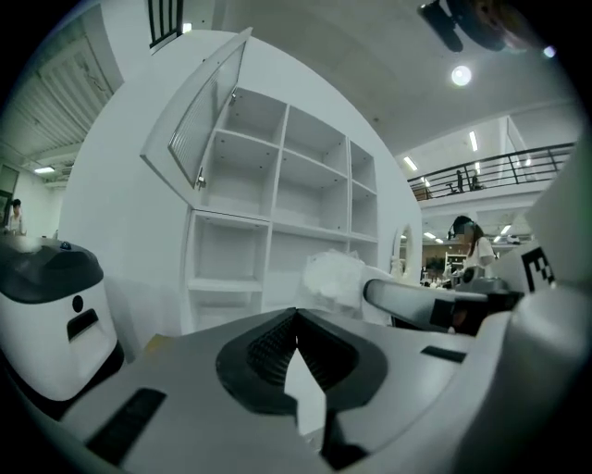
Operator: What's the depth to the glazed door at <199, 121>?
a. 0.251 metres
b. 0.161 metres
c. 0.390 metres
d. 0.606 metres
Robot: a
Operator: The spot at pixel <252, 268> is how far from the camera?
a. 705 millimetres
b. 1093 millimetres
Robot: a
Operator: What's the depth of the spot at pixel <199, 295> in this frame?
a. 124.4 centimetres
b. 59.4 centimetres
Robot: b
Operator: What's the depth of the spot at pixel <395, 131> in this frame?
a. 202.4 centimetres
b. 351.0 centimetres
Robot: b
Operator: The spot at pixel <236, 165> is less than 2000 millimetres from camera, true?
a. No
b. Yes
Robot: b
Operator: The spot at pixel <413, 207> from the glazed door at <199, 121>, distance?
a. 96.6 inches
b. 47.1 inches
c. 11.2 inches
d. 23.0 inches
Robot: a
